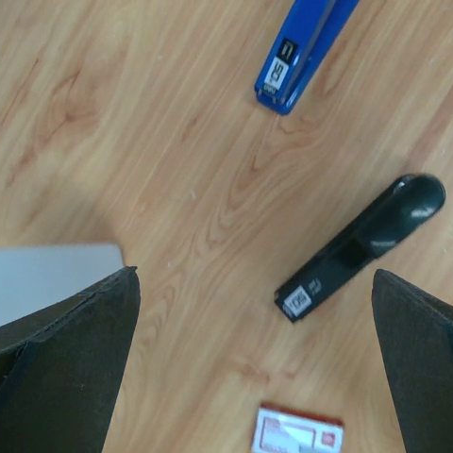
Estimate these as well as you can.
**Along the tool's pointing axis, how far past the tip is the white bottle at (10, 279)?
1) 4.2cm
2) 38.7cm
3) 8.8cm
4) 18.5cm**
1) 4.2cm

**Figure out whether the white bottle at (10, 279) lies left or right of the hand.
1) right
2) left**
2) left

